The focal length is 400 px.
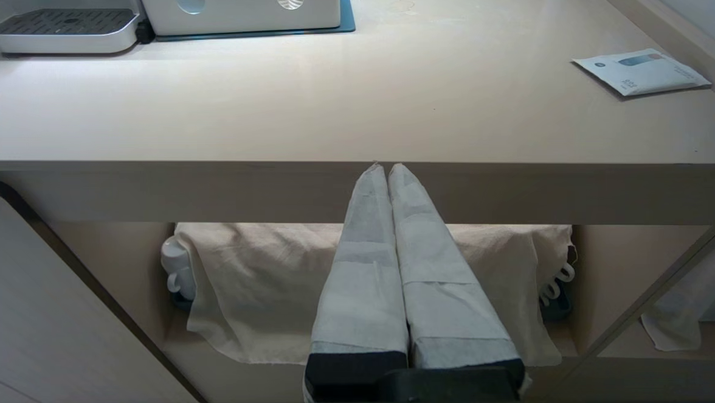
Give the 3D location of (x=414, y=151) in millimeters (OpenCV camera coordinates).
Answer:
(57, -50, 395)

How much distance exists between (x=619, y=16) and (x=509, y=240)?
389mm

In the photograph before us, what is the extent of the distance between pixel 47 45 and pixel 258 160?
1.299ft

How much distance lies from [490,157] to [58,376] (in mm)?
970

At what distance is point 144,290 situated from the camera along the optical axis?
2.275 feet

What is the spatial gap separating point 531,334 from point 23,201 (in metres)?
0.791

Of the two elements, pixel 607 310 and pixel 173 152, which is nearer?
pixel 173 152

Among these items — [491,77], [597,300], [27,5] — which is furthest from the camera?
[597,300]

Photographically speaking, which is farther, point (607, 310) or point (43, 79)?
point (607, 310)

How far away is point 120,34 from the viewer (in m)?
0.535

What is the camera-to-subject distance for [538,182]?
0.402 metres

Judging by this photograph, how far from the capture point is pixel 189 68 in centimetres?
51.6

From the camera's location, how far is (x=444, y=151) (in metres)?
0.395

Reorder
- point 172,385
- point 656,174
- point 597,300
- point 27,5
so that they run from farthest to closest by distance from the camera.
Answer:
point 172,385
point 597,300
point 27,5
point 656,174

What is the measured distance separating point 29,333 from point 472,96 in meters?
0.813

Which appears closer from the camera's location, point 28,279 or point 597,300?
point 28,279

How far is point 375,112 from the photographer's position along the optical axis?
1.455 feet

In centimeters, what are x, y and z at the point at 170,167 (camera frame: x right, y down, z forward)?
(-18.6, -3.4, 39.3)

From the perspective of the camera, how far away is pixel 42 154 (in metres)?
0.396

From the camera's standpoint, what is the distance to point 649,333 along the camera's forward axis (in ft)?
2.552

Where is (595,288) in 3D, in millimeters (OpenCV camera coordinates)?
(417, 152, 698)

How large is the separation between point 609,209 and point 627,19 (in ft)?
1.211

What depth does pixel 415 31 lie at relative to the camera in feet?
1.926
